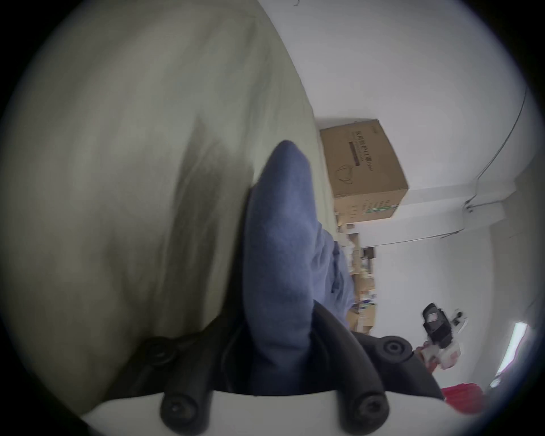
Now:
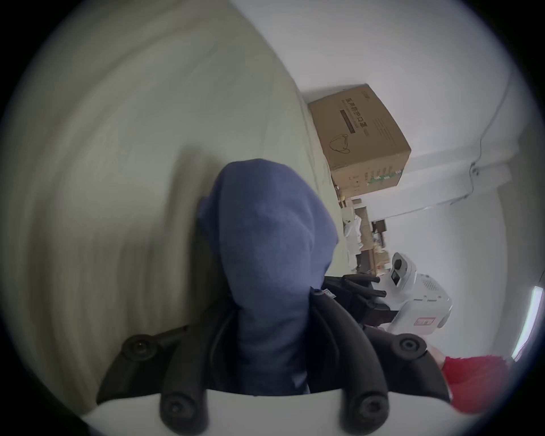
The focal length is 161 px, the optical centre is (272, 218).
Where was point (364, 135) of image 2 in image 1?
[368, 169]
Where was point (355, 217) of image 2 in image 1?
[349, 243]
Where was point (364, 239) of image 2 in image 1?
[355, 264]
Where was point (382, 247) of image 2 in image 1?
[369, 273]
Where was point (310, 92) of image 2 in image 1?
[323, 120]
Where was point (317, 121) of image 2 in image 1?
[326, 148]
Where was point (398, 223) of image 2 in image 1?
[388, 252]
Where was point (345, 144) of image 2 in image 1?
[349, 175]
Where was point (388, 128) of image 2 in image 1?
[390, 164]
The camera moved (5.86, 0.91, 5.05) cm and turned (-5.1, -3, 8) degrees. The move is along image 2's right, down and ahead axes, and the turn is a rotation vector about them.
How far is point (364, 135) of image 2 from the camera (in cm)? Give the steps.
Same point in image 1: (368, 169)
Lens distortion: too large to triangulate
Depth ≈ 72.8 cm
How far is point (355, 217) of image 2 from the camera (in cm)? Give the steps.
Same point in image 1: (349, 243)
Lens distortion: too large to triangulate
Depth ≈ 89.0 cm
